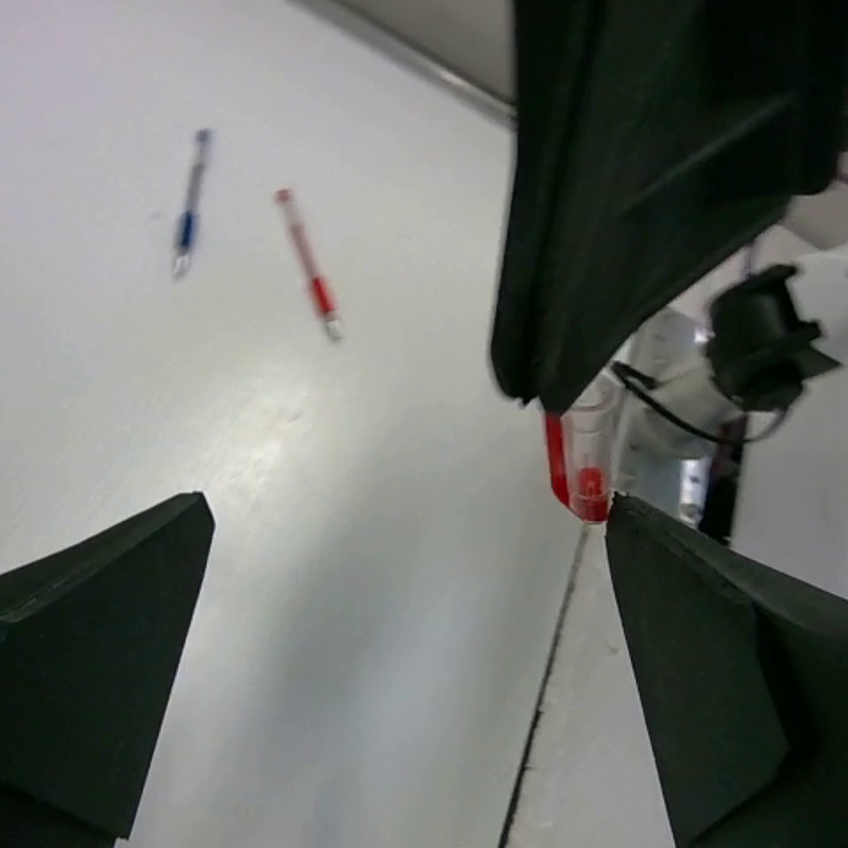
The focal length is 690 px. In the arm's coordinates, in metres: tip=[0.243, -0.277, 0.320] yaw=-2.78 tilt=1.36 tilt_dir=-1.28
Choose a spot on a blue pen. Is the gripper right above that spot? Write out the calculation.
Blue pen: at (188, 225)
Going straight down, the gripper lands at: (267, 686)
Offset right in the image ≈ -0.089 m
Offset up in the image ≈ 0.315 m
Image right, in the arm's axes = (cos(yaw), sin(yaw)) = (cos(-2.78), sin(-2.78)) = (-0.935, -0.354)
Image up, in the arm's axes = (-sin(yaw), cos(yaw)) = (0.354, -0.935)
Move = offset right × image right + offset up × image up = -0.089 × (-0.935, -0.354) + 0.315 × (0.354, -0.935) = (0.195, -0.263) m
New position = tip + move = (0.243, -0.277) + (0.195, -0.263) = (0.438, -0.540) m
Length of the move = √(0.195² + (-0.263)²) = 0.327 m
Lined up (within 0.02 m)? 0.327 ≥ 0.02, so no
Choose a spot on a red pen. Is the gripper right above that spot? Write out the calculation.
Red pen: at (322, 295)
Going straight down, the gripper lands at: (267, 686)
Offset right in the image ≈ 0.014 m
Offset up in the image ≈ 0.279 m
Image right, in the arm's axes = (cos(yaw), sin(yaw)) = (cos(-2.78), sin(-2.78)) = (-0.935, -0.354)
Image up, in the arm's axes = (-sin(yaw), cos(yaw)) = (0.354, -0.935)
Move = offset right × image right + offset up × image up = 0.014 × (-0.935, -0.354) + 0.279 × (0.354, -0.935) = (0.086, -0.266) m
New position = tip + move = (0.243, -0.277) + (0.086, -0.266) = (0.329, -0.543) m
Length of the move = √(0.086² + (-0.266)²) = 0.280 m
Lined up (within 0.02 m)? 0.280 ≥ 0.02, so no
